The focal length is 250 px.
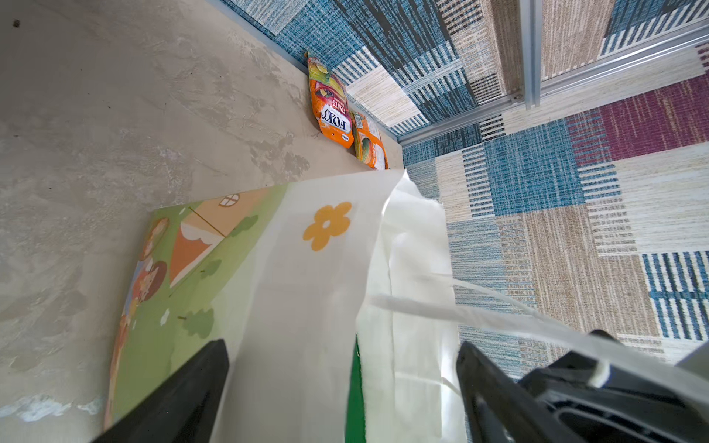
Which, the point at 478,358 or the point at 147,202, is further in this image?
the point at 147,202

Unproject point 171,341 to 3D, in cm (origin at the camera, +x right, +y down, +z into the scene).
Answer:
(-9.1, 6.4, 13.3)

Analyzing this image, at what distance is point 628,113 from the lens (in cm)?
57.2

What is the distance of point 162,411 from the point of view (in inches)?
2.43

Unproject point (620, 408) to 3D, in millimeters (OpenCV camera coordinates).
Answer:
(131, 85, 116)

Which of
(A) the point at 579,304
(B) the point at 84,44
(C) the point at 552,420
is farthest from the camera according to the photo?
(A) the point at 579,304

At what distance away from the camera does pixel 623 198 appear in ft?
1.86

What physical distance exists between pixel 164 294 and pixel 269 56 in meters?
0.42

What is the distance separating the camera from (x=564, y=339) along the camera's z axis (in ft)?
0.57

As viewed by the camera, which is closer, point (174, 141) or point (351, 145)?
point (174, 141)

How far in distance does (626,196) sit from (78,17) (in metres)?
0.98

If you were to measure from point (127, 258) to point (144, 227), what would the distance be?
3.3 centimetres

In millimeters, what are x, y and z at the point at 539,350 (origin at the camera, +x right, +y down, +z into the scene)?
(508, 326, 632)

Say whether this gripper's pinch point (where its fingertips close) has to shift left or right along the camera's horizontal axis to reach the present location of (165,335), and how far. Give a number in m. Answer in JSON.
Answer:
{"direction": "left", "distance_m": 0.098}

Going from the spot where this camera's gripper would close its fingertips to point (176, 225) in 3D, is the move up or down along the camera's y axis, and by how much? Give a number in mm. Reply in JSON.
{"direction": "up", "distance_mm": 42}

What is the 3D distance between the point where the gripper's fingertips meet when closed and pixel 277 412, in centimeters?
2.6

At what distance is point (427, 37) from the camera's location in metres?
0.51

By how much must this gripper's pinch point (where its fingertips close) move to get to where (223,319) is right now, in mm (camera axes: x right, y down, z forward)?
(-52, -7, 17)

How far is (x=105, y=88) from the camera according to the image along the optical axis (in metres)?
0.25

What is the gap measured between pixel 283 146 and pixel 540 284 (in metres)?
0.71

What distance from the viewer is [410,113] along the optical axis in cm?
76.8

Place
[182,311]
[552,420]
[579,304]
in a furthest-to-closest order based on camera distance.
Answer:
[579,304] > [182,311] > [552,420]

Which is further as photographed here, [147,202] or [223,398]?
[147,202]

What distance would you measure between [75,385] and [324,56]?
0.59 metres

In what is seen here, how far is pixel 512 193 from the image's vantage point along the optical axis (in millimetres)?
702

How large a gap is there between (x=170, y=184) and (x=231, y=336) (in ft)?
0.83

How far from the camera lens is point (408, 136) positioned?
0.89m
